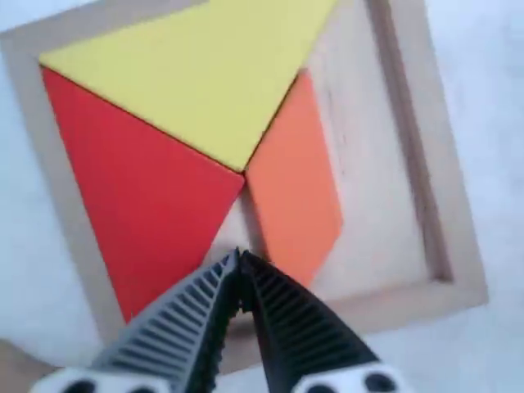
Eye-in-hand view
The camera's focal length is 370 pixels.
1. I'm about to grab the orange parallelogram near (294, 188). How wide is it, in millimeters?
26 mm.
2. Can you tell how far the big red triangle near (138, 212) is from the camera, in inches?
4.5 in.
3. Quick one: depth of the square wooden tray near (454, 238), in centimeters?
11.6 cm.
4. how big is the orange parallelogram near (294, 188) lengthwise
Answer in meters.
0.052 m.
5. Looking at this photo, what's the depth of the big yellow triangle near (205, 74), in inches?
4.3 in.
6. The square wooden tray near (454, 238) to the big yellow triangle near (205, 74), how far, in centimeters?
9.2 cm.
